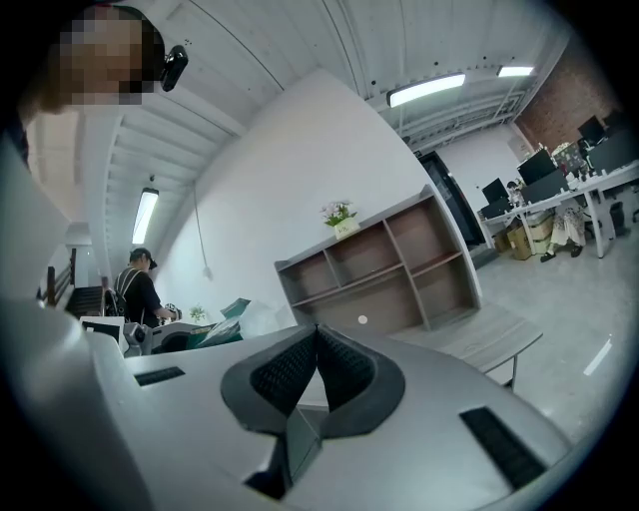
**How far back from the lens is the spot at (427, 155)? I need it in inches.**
I'd estimate 111.0 in.

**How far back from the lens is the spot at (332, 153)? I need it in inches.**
I'd estimate 33.3 in.

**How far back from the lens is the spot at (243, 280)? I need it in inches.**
I'd estimate 44.6 in.

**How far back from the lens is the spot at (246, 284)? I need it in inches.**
I'd estimate 44.1 in.

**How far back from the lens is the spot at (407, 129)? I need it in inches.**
I'd estimate 80.4 in.

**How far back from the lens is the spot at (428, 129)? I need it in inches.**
I'd estimate 85.0 in.

